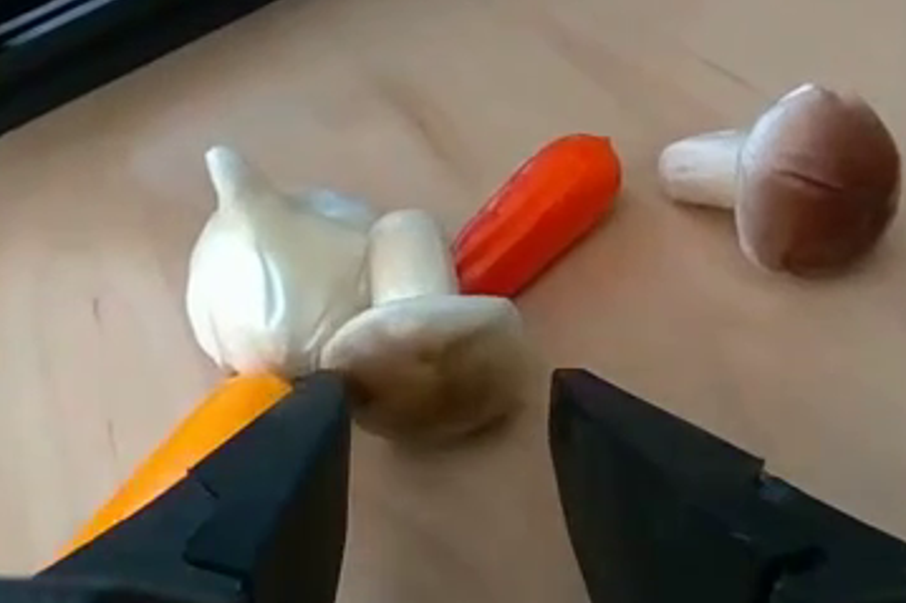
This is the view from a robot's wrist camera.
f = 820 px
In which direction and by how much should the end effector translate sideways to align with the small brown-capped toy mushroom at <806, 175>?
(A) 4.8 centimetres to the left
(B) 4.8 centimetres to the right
B
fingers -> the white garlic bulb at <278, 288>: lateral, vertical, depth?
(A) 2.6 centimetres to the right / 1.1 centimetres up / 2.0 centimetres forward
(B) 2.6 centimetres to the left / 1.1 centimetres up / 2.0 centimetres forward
B
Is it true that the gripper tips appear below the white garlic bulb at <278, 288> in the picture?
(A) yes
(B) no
A
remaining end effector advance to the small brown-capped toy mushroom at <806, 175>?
1.4 centimetres
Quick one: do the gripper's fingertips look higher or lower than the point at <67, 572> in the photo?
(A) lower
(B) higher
B
